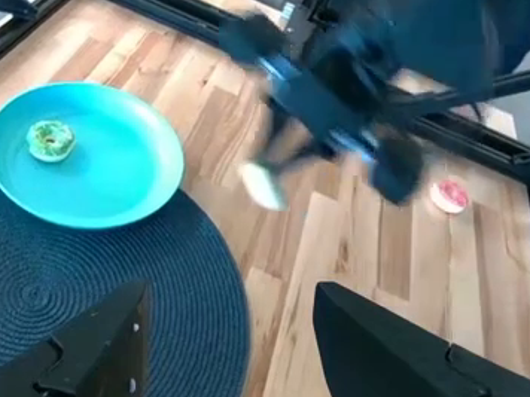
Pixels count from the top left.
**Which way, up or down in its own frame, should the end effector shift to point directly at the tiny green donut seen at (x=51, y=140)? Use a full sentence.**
In the gripper's own frame, pointing straight at the tiny green donut seen at (x=51, y=140) requires the gripper to move down.

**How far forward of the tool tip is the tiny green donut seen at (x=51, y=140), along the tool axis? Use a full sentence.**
The tiny green donut seen at (x=51, y=140) lies ahead of the gripper tips, along the gripper axis, by 41.3cm.

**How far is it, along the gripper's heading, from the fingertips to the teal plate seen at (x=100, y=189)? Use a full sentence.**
Counting only the direction the gripper points, the teal plate seen at (x=100, y=189) is ahead of the jaw tips by 39.2cm.

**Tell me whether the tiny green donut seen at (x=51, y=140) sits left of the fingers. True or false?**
true

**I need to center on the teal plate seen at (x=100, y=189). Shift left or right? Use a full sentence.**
The teal plate seen at (x=100, y=189) is positioned to the gripper's left.

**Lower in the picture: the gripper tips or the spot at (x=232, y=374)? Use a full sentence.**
The spot at (x=232, y=374) is lower in the picture.

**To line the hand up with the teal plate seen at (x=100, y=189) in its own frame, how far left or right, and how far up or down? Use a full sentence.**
To line the gripper up with the teal plate seen at (x=100, y=189) in its own frame, it should move 11.5cm to the left and 8.5cm down.

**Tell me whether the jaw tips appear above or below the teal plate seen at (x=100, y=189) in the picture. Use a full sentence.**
The jaw tips appear below the teal plate seen at (x=100, y=189) in the picture.

